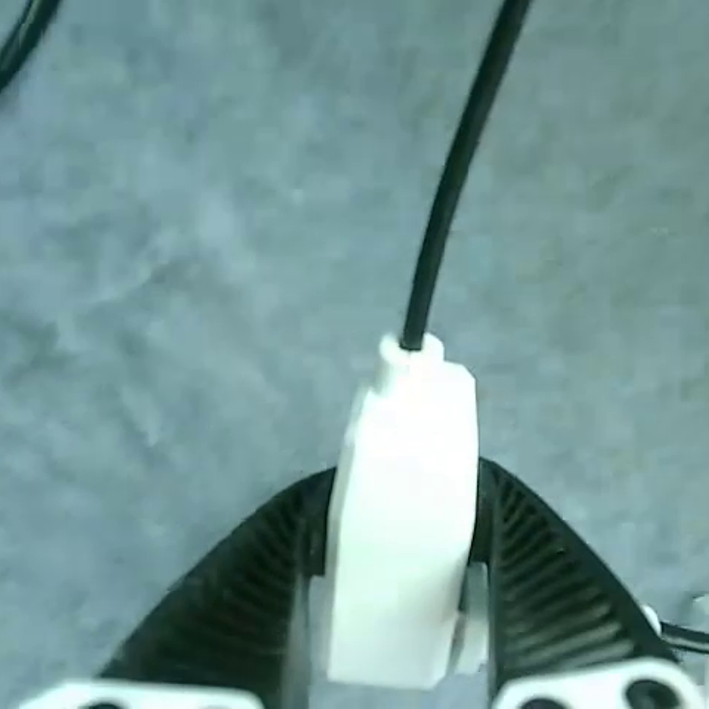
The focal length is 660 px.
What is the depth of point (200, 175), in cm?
16.1
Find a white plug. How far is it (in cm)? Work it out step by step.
Pixel: (411, 429)
Opposite edges: (331, 501), (475, 519)
Size in pixels = √((475 - 331)² + (519 - 501)²) = 145 px
Actual size ≈ 2.4 cm
Depth = focal length × actual size / size in pixels = 660 × 2.4 / 145 = 10.9 cm
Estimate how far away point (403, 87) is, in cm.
16.4
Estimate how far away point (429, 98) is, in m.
0.17
